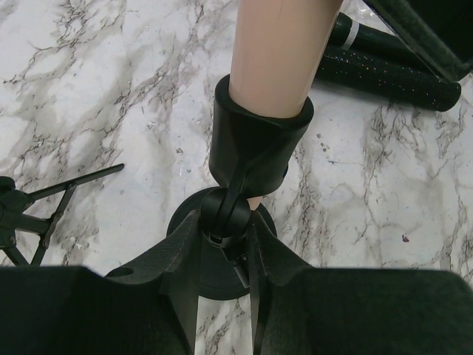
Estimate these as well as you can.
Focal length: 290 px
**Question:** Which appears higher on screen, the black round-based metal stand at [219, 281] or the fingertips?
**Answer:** the fingertips

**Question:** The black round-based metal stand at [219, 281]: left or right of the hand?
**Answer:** left

